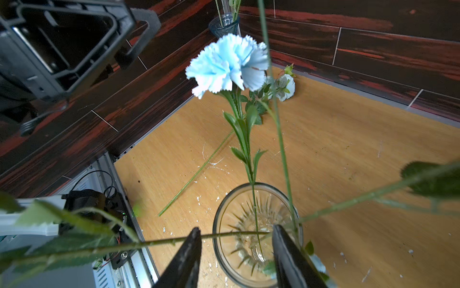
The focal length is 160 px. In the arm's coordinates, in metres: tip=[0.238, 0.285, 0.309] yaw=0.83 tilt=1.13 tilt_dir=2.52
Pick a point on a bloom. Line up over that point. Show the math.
Bloom: at (233, 59)
Going straight down, the gripper lands at: (268, 263)
Offset right in the image ≈ 0.008 m (as if seen from straight overhead; perspective puts the point's pixel left of the landing spot)
Offset up in the image ≈ 0.116 m
Image right, in the arm's axes = (cos(yaw), sin(yaw)) = (cos(0.83), sin(0.83)) = (0.675, 0.738)
Image up, in the arm's axes = (-sin(yaw), cos(yaw)) = (-0.738, 0.675)
Move = offset right · image right + offset up · image up = 0.008 · (0.675, 0.738) + 0.116 · (-0.738, 0.675) = (-0.080, 0.084) m
Target = tip + move = (0.238, 0.285) + (-0.080, 0.084) = (0.158, 0.369) m
Length of the move = √((-0.080)² + 0.084²) = 0.116 m
Lined up already (within 0.02 m)? 0.116 ≥ 0.02, so no
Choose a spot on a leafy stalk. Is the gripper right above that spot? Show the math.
Leafy stalk: at (166, 209)
Going straight down, the gripper lands at: (268, 263)
Offset right in the image ≈ -0.267 m
Offset up in the image ≈ 0.115 m
Image right, in the arm's axes = (cos(yaw), sin(yaw)) = (cos(0.83), sin(0.83)) = (0.675, 0.738)
Image up, in the arm's axes = (-sin(yaw), cos(yaw)) = (-0.738, 0.675)
Move = offset right · image right + offset up · image up = -0.267 · (0.675, 0.738) + 0.115 · (-0.738, 0.675) = (-0.265, -0.119) m
Target = tip + move = (0.238, 0.285) + (-0.265, -0.119) = (-0.027, 0.166) m
Length of the move = √((-0.265)² + (-0.119)²) = 0.290 m
Lined up (within 0.02 m)? 0.290 ≥ 0.02, so no
